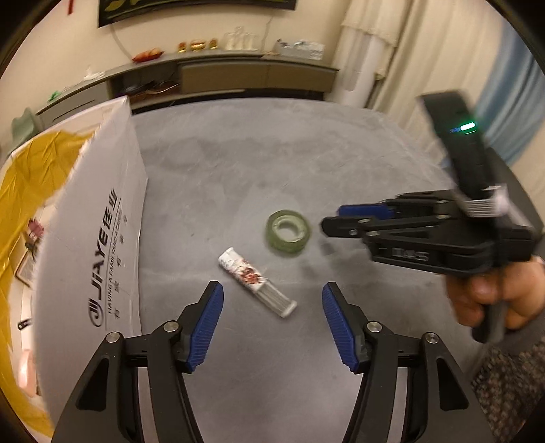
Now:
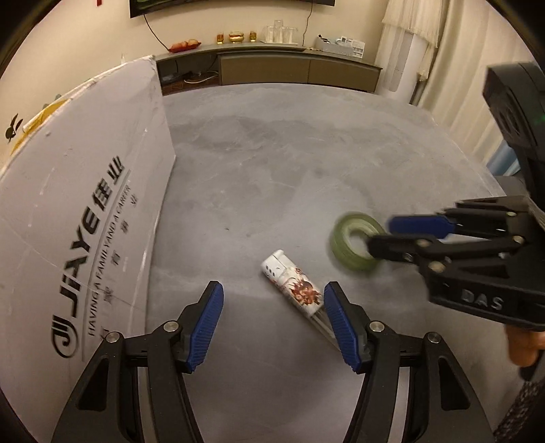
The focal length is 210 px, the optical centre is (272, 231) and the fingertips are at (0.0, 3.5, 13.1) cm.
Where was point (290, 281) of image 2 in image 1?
[238, 269]
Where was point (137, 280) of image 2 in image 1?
[132, 277]
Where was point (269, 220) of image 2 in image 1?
[224, 226]
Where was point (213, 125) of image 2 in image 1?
[176, 147]
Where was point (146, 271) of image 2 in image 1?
[137, 270]
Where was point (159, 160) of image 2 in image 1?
[137, 185]
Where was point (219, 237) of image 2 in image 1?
[187, 242]
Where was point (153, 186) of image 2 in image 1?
[135, 207]
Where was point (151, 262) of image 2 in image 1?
[138, 264]
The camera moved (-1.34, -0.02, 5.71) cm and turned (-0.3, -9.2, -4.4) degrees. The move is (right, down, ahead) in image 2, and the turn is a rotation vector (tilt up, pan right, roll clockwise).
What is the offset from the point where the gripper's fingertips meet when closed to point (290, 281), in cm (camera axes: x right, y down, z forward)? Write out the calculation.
Match in image 1: (238, 269)
Lens distortion: small
Corrected for the turn = (238, 269) rotated by (0.3, 9.2, 4.4) degrees = (269, 266)
Parallax in x = 269 - 290 = -21 px
Pixels from centre = 269 - 272 = -3 px
Depth = (focal length * move right - pixels from centre * move ahead) / parallax = (210 * (-1.34) - (-3) * 5.71) / (-21) = (-281.4 - (-17.13)) / (-21) = -264.27 / (-21) = 12.6 cm
Right of the camera = (x - centre x) * depth / focal length = (290 - 272) * 12.6 / 210 = 1.1 cm
Down from the camera = (y - centre y) * depth / focal length = (281 - 231) * 12.6 / 210 = 3.0 cm
From the fingertips = (right, down, depth) - fingertips = (1.1, 3.0, 12.6) - (0.0, 3.5, 13.1) = (1.1, -0.5, -0.5) cm
Is that point where the fingertips would close? yes
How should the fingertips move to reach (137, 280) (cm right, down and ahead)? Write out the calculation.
Match in image 1: (132, 277)
Lens distortion: too large to triangulate
Estimated depth ≈ 11.2 cm
Right of the camera ≈ -8.7 cm
Down from the camera ≈ 3.2 cm
From the fingertips = (right, down, depth) - fingertips = (-8.7, 3.2, 11.2) - (0.0, 3.5, 13.1) = (-8.7, -0.3, -1.9) cm
Is that point where the fingertips would close? no
